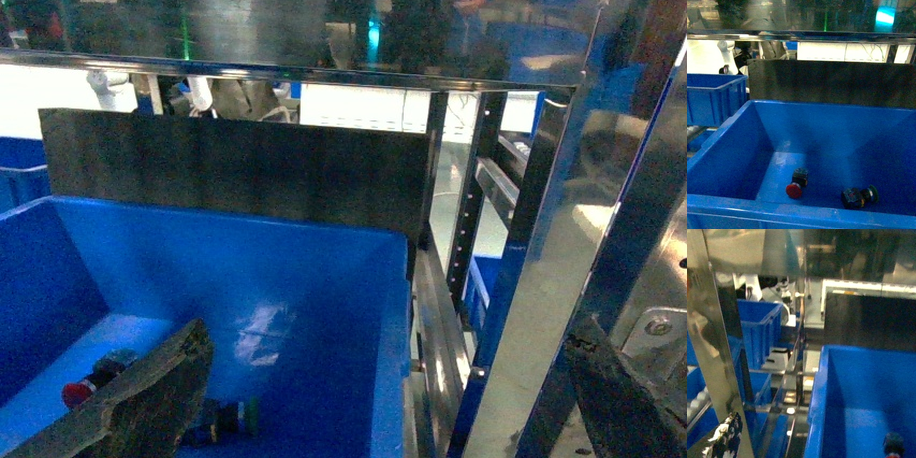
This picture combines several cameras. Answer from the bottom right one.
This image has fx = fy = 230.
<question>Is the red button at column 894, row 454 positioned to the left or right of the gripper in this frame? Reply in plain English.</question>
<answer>The red button at column 894, row 454 is positioned to the gripper's right.</answer>
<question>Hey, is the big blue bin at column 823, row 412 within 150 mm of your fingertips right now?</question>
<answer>no</answer>
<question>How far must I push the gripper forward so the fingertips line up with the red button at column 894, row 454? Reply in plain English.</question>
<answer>To be level with the red button at column 894, row 454, the gripper must still advance 21.2 cm.</answer>
